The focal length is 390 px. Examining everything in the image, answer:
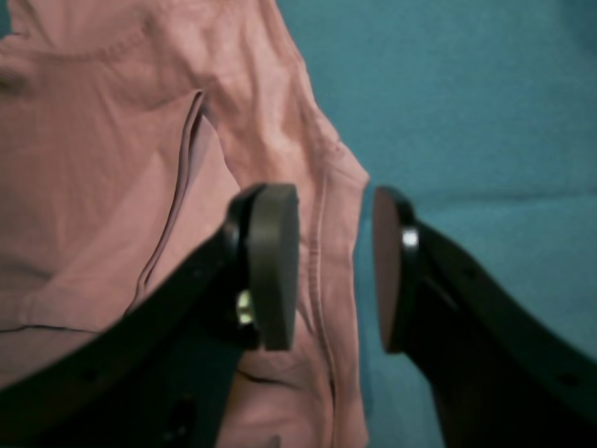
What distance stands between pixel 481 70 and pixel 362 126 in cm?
6.4

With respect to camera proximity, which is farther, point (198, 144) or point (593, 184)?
point (198, 144)

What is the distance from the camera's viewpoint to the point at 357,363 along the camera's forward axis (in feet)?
0.62

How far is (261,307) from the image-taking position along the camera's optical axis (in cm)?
8.7

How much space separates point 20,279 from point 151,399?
305 mm

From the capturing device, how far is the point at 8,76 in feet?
1.11

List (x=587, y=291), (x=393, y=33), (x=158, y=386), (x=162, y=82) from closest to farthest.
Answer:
1. (x=158, y=386)
2. (x=587, y=291)
3. (x=393, y=33)
4. (x=162, y=82)

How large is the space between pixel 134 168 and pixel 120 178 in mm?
13

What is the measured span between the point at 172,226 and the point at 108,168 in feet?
0.28

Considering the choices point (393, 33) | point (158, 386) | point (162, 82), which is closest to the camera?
point (158, 386)

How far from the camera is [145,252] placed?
0.24 m

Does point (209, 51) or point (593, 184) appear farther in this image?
point (209, 51)

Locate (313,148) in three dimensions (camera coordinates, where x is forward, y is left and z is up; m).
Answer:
(0.210, -0.009, 0.040)

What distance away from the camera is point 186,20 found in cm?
26.1

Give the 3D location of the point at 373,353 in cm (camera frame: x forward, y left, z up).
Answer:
(19.9, -4.0, -6.8)

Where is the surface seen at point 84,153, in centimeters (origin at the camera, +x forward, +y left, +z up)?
(29.9, 15.6, 5.2)

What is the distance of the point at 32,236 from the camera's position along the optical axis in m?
0.31

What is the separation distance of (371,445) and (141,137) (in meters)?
0.24

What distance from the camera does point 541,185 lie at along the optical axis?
0.564 feet

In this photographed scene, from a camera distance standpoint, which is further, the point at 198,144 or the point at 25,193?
the point at 25,193

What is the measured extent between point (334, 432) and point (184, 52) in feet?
0.80

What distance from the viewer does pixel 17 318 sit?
298 millimetres

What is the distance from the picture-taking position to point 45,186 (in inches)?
12.34
